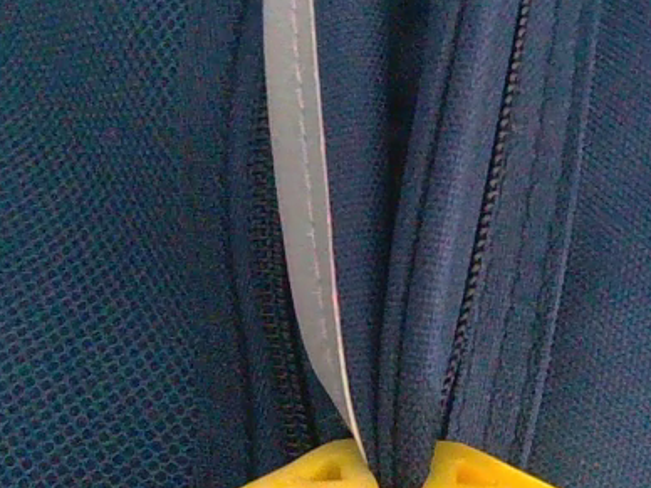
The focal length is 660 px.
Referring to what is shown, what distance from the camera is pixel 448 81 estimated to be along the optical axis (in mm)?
89

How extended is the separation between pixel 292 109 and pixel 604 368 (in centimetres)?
6.9

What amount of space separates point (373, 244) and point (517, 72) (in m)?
0.033

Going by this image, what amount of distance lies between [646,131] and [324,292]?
0.231ft

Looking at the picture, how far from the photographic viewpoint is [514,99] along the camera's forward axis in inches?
3.73

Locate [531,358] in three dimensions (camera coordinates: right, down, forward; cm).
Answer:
(3.2, 1.8, 10.0)

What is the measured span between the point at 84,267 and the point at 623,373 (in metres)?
0.105

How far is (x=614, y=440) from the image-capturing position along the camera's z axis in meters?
0.108

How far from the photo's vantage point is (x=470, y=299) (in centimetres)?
9.4

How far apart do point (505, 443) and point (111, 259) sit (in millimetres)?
84

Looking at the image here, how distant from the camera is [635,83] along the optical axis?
0.119 meters

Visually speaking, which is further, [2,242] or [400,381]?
[2,242]

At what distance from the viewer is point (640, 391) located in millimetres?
109

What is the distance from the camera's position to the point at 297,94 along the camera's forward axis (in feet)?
0.297

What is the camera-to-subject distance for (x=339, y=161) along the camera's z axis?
9.3 centimetres

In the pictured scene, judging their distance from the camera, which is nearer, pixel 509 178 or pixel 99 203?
pixel 509 178

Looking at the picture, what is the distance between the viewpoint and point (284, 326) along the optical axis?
0.361ft

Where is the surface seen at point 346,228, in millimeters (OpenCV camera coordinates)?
(3, -2, 93)

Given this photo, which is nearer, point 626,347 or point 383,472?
point 383,472

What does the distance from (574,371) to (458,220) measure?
4.1cm

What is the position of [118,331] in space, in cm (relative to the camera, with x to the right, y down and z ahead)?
(-4.0, 1.7, 13.3)
